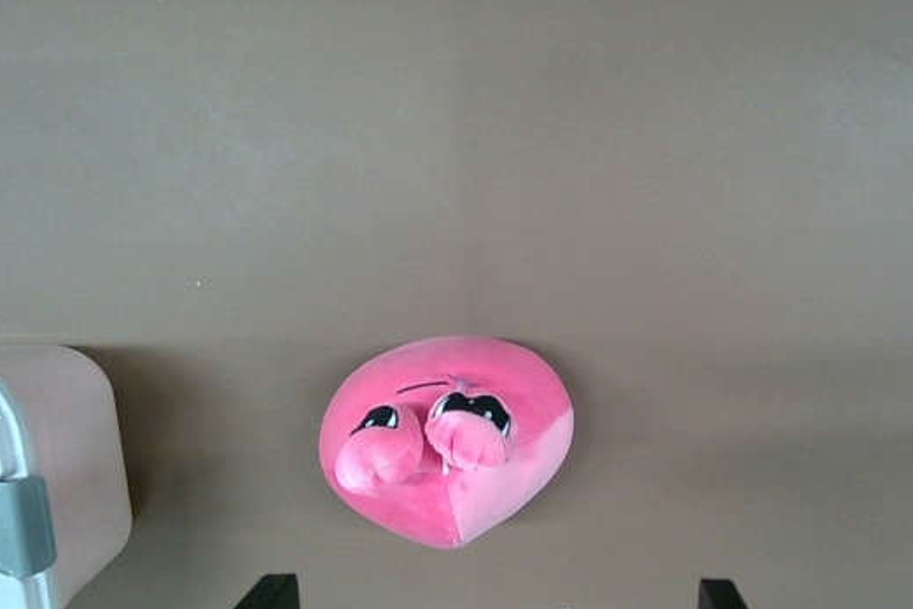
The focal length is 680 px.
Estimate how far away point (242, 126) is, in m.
0.538
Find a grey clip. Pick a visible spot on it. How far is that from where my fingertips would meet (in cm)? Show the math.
Where the fingertips would meet: pixel (507, 595), depth ≈ 16.4 cm
Grey clip: pixel (20, 525), depth ≈ 42.4 cm
Ahead = object depth - fingertip depth = 42.4 - 16.4 = 26.0 cm
Right of the fingertips ≈ -32.5 cm
Down from the fingertips ≈ 5.2 cm
Distance = sqrt(ahead^2 + right^2 + down^2) = sqrt(26.0^2 + (-32.5)^2 + 5.2^2) = 41.9 cm
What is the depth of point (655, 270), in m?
0.558
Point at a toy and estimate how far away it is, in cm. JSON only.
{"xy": [448, 429], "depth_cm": 39.2}
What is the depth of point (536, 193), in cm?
54.8
